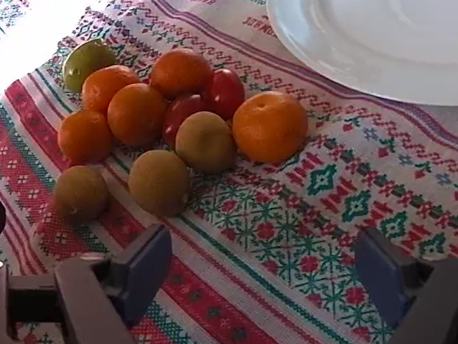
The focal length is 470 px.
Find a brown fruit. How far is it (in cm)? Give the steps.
Position in the image: (205, 145)
Endpoints: (193, 114), (214, 173)
Apparent span = √((214 − 193)² + (173 − 114)²) = 63 px
Actual span ≈ 2.7 cm
Distance = focal length × actual span / apparent span = 470 × 2.7 / 63 = 20.1 cm
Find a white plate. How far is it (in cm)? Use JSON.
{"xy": [441, 5], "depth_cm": 25.0}
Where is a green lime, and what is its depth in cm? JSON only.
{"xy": [90, 56], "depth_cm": 26.7}
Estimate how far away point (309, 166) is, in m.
0.196
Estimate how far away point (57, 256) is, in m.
0.202
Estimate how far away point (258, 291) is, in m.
0.170
